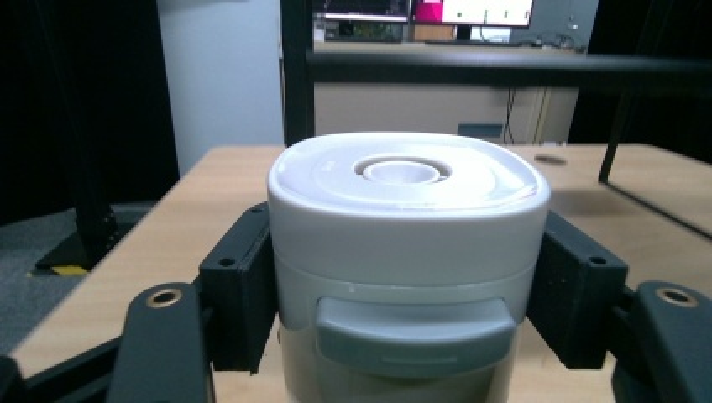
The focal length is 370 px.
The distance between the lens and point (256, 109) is 1.623 m.
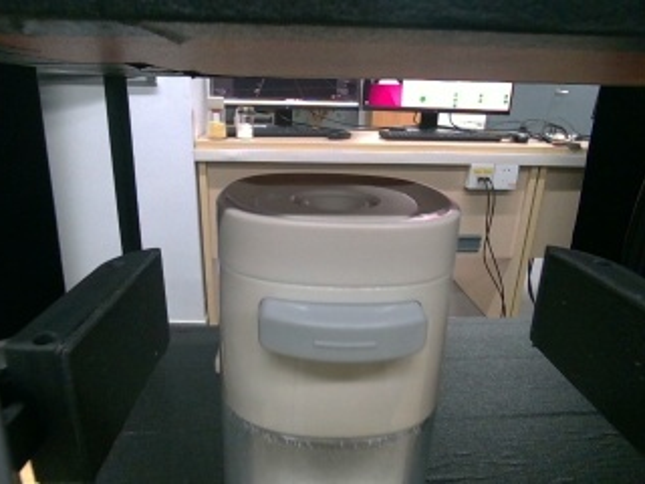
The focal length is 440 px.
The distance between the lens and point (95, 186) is 1.445 m.
